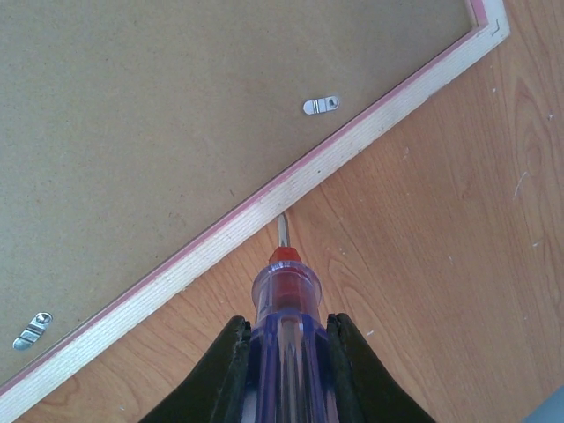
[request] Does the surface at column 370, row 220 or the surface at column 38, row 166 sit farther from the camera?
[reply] surface at column 370, row 220
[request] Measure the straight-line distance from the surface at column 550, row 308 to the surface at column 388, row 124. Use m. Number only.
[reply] 0.283
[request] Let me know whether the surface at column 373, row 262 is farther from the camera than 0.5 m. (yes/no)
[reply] no
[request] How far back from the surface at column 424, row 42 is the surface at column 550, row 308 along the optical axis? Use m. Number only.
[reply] 0.124
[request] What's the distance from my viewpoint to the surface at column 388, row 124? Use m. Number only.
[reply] 0.223
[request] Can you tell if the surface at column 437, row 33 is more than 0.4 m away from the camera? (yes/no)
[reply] no
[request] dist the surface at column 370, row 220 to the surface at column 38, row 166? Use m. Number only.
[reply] 0.199
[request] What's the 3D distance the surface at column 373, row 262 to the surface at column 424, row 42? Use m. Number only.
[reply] 0.152
